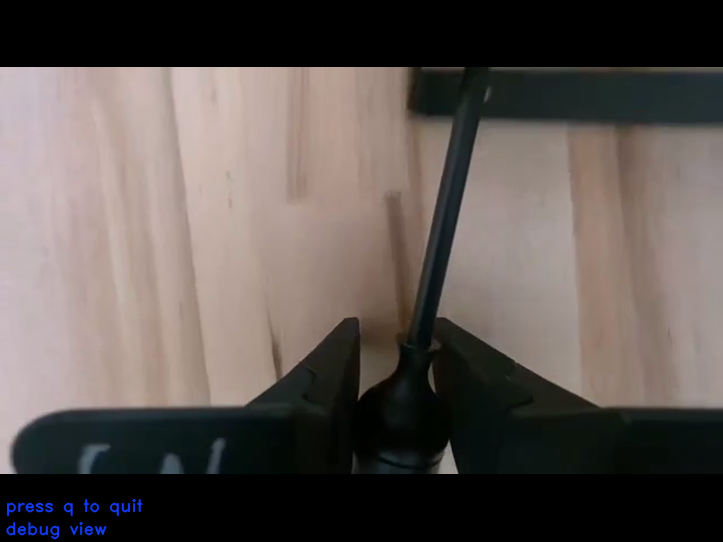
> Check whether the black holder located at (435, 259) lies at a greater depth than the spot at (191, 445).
yes
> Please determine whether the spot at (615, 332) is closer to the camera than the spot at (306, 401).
no
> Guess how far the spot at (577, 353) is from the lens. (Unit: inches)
3.7 inches
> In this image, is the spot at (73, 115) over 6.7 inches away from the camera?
no
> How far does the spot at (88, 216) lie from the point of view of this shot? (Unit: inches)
3.7 inches
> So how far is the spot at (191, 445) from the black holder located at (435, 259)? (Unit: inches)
2.3 inches
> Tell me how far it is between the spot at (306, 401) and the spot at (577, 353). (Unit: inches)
2.9 inches
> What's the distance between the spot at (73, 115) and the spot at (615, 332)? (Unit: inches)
5.8 inches
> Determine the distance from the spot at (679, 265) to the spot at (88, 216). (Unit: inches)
6.0 inches
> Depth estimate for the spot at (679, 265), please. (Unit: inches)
3.6 inches
